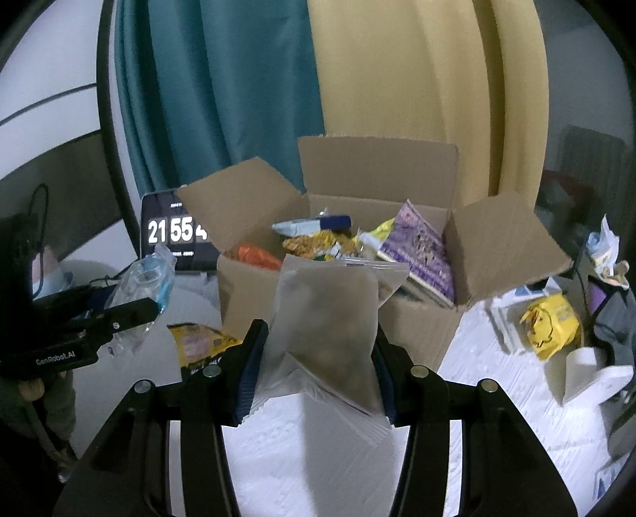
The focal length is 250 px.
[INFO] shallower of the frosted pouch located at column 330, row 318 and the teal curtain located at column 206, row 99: the frosted pouch
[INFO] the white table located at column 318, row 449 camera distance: 19.3 cm
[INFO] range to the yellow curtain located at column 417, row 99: 26.2 cm
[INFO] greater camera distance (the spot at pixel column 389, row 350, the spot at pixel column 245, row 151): the spot at pixel column 245, row 151
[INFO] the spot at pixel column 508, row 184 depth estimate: 26.7 cm
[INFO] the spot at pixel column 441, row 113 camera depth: 26.0 cm
